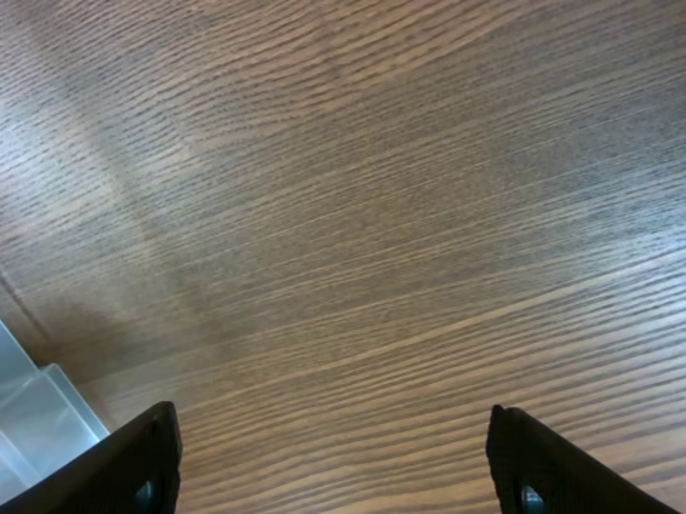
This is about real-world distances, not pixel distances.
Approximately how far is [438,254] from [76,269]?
18.2 cm

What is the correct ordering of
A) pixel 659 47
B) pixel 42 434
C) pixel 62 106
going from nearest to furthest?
pixel 659 47, pixel 62 106, pixel 42 434

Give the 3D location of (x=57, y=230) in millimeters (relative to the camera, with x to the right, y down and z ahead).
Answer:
(-141, -13, 228)

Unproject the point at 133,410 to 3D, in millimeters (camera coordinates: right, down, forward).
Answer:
(-122, 89, 269)

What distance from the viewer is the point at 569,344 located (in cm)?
23.2

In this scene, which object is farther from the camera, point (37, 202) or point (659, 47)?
point (37, 202)

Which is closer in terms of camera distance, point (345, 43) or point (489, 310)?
point (345, 43)

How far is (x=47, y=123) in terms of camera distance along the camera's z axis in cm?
20.8

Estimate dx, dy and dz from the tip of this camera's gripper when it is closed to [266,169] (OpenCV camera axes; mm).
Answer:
(-35, -74, 114)

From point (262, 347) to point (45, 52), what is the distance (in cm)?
16.7

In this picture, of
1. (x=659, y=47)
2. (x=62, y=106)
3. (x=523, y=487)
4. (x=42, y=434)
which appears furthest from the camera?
(x=42, y=434)

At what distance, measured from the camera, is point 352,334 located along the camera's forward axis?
0.238m

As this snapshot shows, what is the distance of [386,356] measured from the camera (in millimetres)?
242

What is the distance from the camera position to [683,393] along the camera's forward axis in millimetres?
238

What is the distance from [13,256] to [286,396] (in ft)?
0.521

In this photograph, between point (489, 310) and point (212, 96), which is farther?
point (489, 310)

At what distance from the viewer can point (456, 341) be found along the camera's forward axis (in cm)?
23.6

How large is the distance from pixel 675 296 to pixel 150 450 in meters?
0.236

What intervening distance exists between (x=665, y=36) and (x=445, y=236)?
115 mm

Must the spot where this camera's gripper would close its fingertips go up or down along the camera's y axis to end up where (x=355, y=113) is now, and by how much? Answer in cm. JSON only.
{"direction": "up", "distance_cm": 9.6}

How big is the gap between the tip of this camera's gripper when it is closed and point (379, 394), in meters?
0.163

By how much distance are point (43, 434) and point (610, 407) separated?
1.054 feet

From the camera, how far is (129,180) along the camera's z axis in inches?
8.49

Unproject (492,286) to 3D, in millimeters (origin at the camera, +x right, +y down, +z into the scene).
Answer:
(72, 14, 223)

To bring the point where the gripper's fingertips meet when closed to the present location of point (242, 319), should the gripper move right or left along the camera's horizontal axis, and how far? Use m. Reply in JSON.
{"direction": "left", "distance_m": 0.052}

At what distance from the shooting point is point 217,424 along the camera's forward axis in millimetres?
268

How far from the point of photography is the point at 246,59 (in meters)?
0.192
